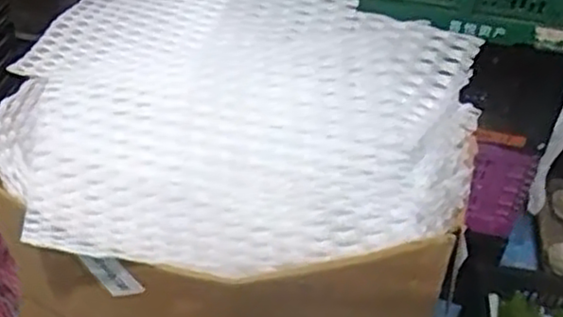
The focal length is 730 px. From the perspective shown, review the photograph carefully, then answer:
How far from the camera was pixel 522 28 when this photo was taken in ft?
4.159

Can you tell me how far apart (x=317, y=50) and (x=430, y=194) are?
25.9 centimetres

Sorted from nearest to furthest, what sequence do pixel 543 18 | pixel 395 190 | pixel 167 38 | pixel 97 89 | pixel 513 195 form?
pixel 395 190, pixel 97 89, pixel 167 38, pixel 543 18, pixel 513 195

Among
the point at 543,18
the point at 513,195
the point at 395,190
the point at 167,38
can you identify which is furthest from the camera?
the point at 513,195

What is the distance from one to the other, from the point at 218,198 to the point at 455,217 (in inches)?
12.24

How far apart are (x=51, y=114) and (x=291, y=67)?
0.348m

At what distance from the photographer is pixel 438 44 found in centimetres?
108.3

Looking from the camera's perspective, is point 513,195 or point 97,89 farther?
point 513,195

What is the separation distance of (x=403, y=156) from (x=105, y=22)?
0.566m

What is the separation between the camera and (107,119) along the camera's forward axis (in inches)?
39.03

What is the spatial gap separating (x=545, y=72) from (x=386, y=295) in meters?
0.561

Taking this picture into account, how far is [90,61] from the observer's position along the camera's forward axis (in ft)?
3.636

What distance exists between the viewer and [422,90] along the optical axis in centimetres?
105.1

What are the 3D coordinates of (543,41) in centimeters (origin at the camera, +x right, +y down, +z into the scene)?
(45.1, -20.3, 127.5)

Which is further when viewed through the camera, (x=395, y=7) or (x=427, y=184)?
(x=395, y=7)

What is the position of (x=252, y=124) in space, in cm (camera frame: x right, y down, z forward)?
(-3.9, -4.5, 96.3)

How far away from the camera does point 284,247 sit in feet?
3.073

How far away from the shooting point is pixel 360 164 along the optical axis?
0.935 metres

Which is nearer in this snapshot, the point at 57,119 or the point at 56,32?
the point at 57,119

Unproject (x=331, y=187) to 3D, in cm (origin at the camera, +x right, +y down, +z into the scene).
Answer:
(6.3, 3.7, 93.5)

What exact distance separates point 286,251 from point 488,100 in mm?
632

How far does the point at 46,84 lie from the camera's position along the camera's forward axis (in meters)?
1.069

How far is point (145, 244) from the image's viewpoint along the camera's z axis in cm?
90.6
